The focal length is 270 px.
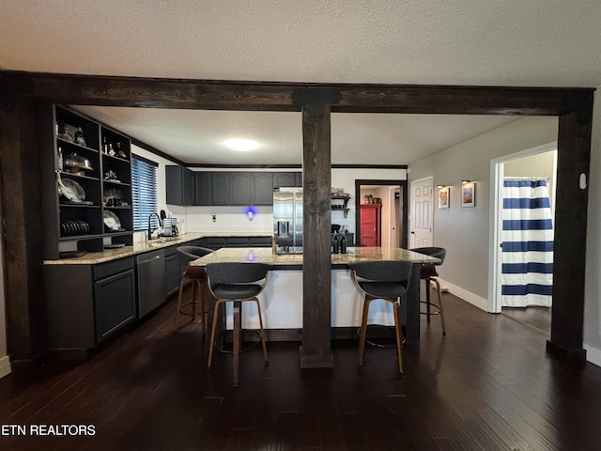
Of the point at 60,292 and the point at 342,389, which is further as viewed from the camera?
the point at 60,292

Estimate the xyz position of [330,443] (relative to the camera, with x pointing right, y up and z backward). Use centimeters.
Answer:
(17, -126, -158)

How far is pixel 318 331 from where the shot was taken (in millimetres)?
2375

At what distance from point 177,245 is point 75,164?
1754mm

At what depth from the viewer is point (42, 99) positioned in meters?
2.29

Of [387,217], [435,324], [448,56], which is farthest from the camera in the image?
[387,217]

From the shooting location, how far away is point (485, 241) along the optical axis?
3.71m

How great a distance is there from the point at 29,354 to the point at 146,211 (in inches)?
96.9

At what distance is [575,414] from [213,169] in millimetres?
6004

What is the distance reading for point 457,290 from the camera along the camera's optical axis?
14.3 feet

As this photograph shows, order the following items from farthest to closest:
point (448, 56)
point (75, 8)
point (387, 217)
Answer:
point (387, 217) → point (448, 56) → point (75, 8)

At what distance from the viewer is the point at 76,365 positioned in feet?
7.86

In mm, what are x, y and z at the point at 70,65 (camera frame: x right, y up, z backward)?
(-1706, 1190, -2031)

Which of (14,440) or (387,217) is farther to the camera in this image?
(387,217)

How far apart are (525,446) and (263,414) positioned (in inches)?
60.7

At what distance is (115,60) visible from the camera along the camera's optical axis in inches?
77.3

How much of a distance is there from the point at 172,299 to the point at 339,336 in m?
2.74

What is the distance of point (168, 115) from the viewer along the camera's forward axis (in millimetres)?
3023

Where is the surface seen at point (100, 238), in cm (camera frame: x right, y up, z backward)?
(-219, -14, -300)

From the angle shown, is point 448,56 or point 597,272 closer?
point 448,56

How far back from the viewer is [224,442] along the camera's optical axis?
160cm

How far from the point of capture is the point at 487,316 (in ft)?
11.6

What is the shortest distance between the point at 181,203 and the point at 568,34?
5.29m
